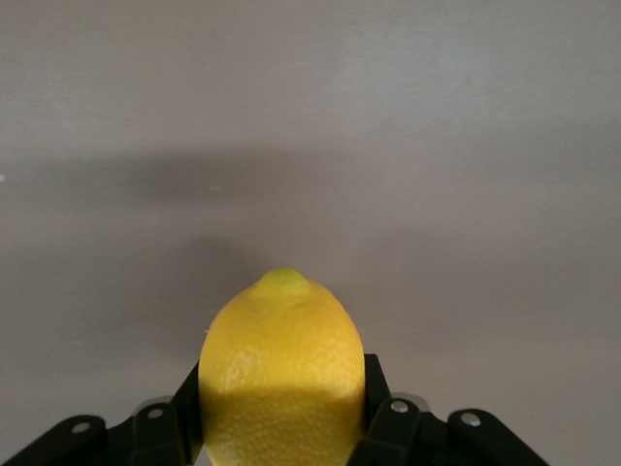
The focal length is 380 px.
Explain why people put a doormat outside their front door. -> A doormat lets people wipe dirt and water off their shoes before they come inside.
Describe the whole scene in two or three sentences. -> A lemon with a slightly green tip is held between two black gripper fingers at the bottom of the view. Behind it is a smooth, plain grey surface with soft shadows across it. The lower part of the lemon is in shadow, while its upper part is more brightly lit.
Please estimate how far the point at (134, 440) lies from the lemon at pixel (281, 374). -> Best guess: 43 mm.
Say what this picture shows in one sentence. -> A yellow lemon sits between the black fingers of a gripper, in front of a plain grey surface.
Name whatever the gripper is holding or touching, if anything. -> A yellow lemon
